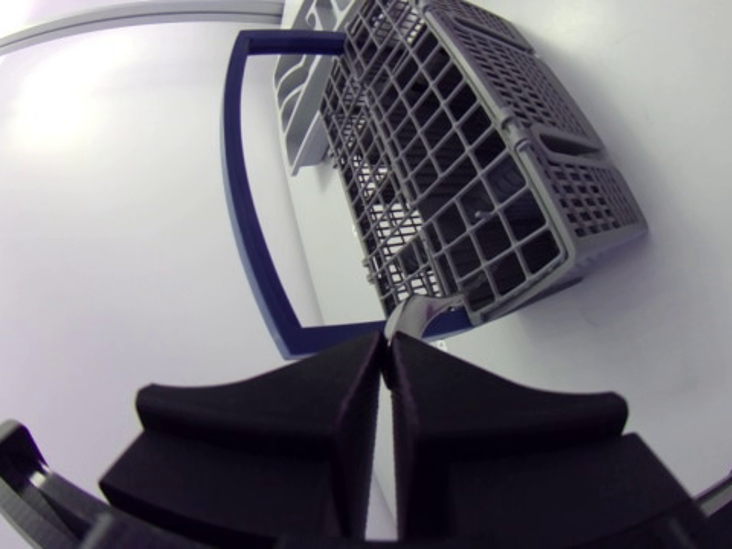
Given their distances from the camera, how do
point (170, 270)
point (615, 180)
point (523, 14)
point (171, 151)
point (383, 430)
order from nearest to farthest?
point (615, 180) → point (523, 14) → point (383, 430) → point (170, 270) → point (171, 151)

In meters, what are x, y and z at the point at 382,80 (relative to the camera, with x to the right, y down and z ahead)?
(0.009, -0.121, 0.192)

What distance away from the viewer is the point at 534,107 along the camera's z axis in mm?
148

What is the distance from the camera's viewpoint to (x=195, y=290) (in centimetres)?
66.4

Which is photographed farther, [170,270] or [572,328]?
[170,270]

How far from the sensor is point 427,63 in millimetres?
151

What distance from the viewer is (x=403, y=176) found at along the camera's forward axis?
187 mm

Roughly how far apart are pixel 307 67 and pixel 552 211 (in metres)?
0.639

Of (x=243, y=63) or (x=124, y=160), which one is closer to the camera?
(x=243, y=63)

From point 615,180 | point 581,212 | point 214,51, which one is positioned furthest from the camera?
point 214,51

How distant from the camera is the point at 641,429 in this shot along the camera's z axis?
0.174 metres

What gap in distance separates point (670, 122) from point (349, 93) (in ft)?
0.726

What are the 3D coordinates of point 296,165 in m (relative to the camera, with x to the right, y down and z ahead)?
(-0.122, -0.186, 0.568)

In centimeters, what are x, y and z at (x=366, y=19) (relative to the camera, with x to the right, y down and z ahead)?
(-0.3, -17.6, 19.2)

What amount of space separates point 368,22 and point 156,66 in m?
1.074

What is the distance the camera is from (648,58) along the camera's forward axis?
12.8 centimetres

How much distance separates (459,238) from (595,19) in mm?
196

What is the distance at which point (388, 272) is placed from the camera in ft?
0.726

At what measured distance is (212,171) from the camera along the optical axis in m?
0.781

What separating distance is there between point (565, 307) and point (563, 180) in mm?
139

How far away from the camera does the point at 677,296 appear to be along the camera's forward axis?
14.9cm

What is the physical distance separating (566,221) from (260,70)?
1.180 metres

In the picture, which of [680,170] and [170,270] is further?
[170,270]
